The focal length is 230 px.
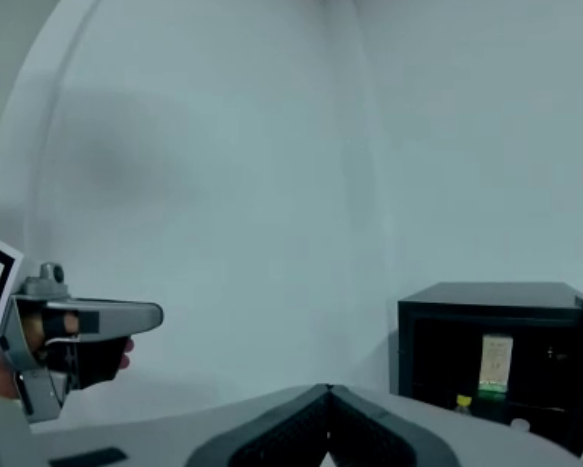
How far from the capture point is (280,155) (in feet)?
2.431

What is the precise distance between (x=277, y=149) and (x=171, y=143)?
32.0 centimetres

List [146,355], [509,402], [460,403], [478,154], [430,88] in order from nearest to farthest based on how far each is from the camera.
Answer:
[509,402] → [460,403] → [146,355] → [478,154] → [430,88]

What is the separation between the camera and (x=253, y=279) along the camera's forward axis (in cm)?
62.1

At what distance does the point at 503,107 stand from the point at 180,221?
0.958m

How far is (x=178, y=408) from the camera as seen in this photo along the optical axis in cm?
42.0

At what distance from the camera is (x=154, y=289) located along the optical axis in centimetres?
45.9

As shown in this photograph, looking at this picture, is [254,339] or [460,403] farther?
[254,339]

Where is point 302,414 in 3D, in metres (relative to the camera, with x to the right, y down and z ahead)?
(0.002, 0.069, 0.072)

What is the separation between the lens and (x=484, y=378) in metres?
0.274

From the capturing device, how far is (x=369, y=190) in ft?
2.711

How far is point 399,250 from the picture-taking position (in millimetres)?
748

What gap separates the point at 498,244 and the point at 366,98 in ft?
2.437

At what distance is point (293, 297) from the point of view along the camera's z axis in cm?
68.6

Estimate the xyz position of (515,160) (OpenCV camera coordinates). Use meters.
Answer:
(0.630, -0.251, 0.483)

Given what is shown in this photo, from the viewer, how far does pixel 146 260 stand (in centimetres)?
46.1

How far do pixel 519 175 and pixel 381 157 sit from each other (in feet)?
1.552

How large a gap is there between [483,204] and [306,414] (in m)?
0.760

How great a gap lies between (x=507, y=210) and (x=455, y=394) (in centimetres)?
53.7

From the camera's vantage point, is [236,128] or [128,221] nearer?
[128,221]

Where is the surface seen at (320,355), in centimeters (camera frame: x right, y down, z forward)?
(9.0, 41.4, 70.7)

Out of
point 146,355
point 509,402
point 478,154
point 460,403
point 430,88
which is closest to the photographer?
point 509,402

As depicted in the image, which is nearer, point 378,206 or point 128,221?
point 128,221
